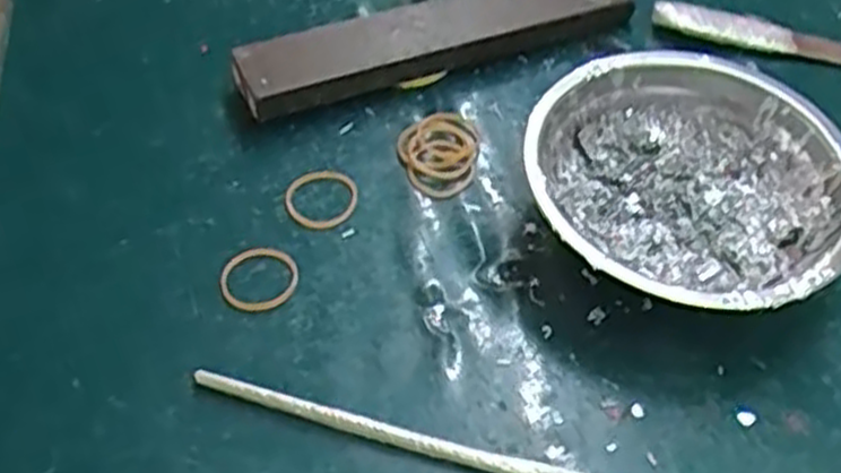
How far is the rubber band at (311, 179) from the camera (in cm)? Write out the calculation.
Edges: (283, 200), (358, 200)
Real span ~ 3.1 cm
Apparent span = 358 - 283 = 75 px
Focal length ~ 890 px
Distance from the camera = focal length * real span / apparent span = 890 * 3.1 / 75 = 36.8 cm
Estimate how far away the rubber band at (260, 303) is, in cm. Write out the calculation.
Edges: (218, 280), (299, 279)
Real span ~ 3.1 cm
Apparent span = sqrt((299 - 218)**2 + (280 - 279)**2) = 81 px
Distance from the camera = focal length * real span / apparent span = 890 * 3.1 / 81 = 34.1 cm
